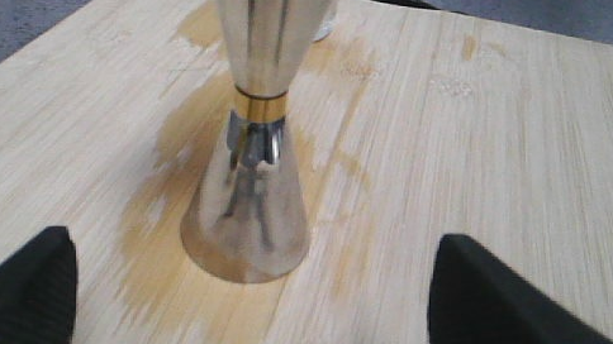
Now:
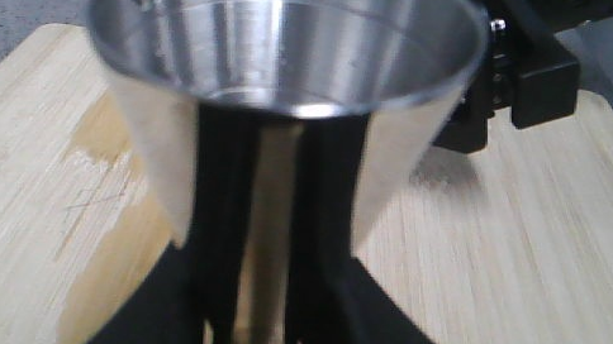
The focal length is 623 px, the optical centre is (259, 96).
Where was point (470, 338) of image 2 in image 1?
[458, 188]
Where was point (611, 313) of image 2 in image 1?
[581, 192]
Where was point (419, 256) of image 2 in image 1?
[433, 136]
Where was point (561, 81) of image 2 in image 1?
moved
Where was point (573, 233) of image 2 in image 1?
[569, 140]
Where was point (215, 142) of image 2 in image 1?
moved
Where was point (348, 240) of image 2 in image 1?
on the gripper
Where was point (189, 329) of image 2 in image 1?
on the gripper
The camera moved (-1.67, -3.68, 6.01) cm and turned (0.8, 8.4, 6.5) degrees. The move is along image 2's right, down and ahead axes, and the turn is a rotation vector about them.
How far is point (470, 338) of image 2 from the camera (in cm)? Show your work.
Same point in image 1: (458, 188)
Lens distortion: small
Corrected for the turn = (458, 188) rotated by (-0.8, -8.4, -6.5) degrees = (371, 176)
Parallax in y = 176 − 338 = -162 px
Pixels from centre = 176 − 96 = 80 px
Depth = (focal length × move down − pixels from centre × move ahead) ÷ parallax = (623 × (-3.68) − 80 × 6.01) ÷ (-162) = (-2292.64 − 480.8) ÷ (-162) = -2773.44 ÷ (-162) = 17.1 cm
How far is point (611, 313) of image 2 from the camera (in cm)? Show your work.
Same point in image 1: (581, 192)
Lens distortion: small
Corrected for the turn = (581, 192) rotated by (-0.8, -8.4, -6.5) degrees = (482, 165)
Parallax in y = 165 − 313 = -148 px
Pixels from centre = 165 − 96 = 69 px
Depth = (focal length × move down − pixels from centre × move ahead) ÷ parallax = (623 × (-3.68) − 69 × 6.01) ÷ (-148) = (-2292.64 − 414.69) ÷ (-148) = -2707.33 ÷ (-148) = 18.3 cm
